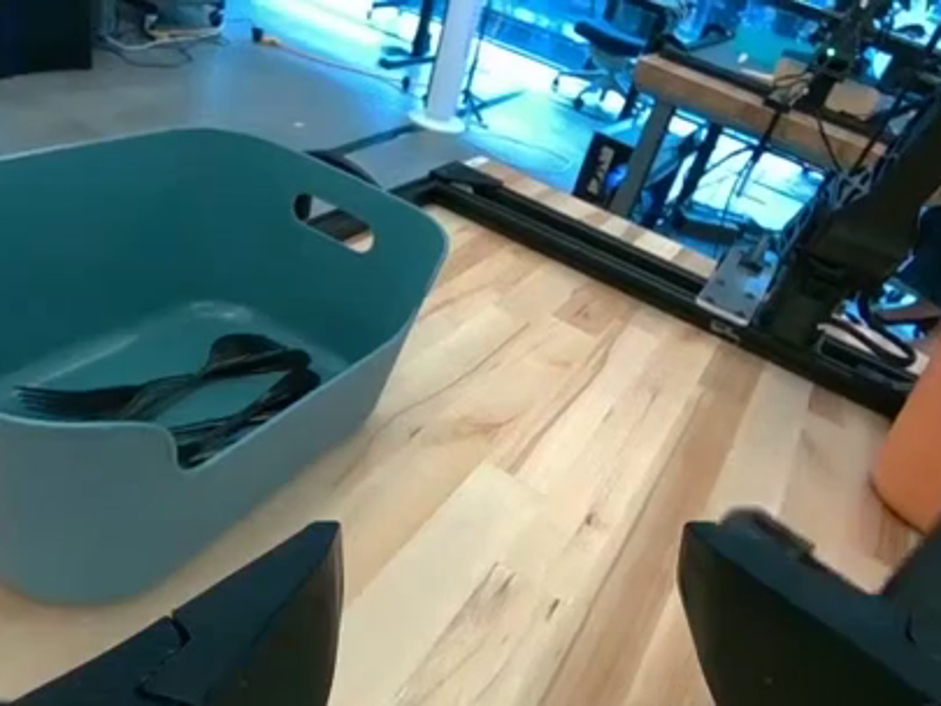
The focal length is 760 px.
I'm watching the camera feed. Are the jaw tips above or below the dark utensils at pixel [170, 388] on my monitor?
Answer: The jaw tips appear below the dark utensils at pixel [170, 388] in the picture.
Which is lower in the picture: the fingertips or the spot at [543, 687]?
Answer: In the picture, the spot at [543, 687] appears lower than the fingertips.
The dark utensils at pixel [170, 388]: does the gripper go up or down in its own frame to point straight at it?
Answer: For pointing at the dark utensils at pixel [170, 388], the required vertical shift in the gripper's own frame is down.
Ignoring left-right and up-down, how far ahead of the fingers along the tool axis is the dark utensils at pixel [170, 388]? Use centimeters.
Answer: 31.1 centimeters ahead.
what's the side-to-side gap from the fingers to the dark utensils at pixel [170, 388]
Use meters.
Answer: 0.167 meters to the left to line up with the dark utensils at pixel [170, 388].
